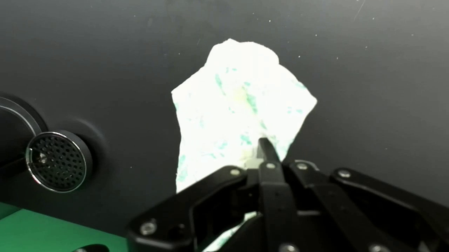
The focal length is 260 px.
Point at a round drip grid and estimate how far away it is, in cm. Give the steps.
Position in the image: (58, 161)
Endpoints: (32, 139), (84, 180)
Span in pixels = √((84 − 32)² + (180 − 139)²) = 66 px
True span ≈ 8.8 cm
Depth = focal length × true span / span in pixels = 260 × 8.8 / 66 = 34.7 cm
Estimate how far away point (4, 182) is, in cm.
41.2
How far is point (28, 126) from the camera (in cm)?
36.5
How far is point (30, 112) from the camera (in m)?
0.367
